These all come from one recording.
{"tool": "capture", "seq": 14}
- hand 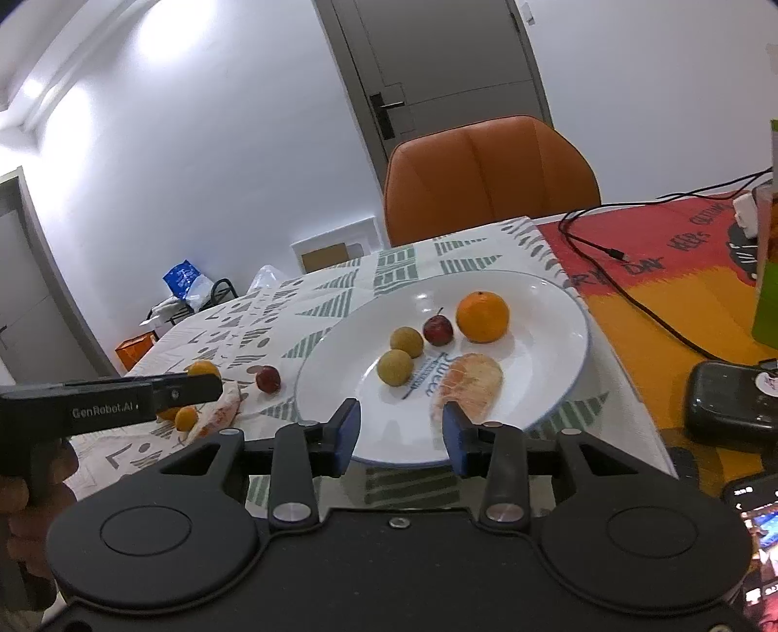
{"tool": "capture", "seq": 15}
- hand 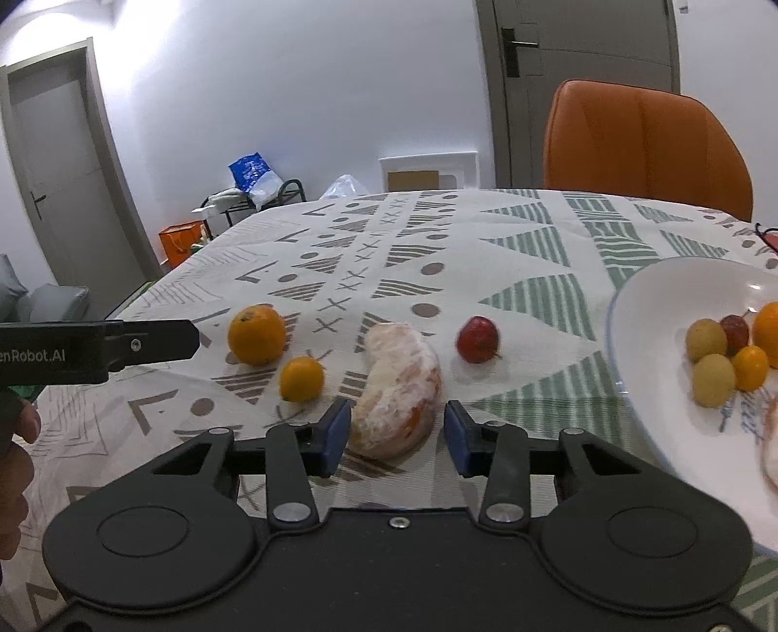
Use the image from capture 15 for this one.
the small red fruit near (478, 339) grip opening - 2.3 cm.
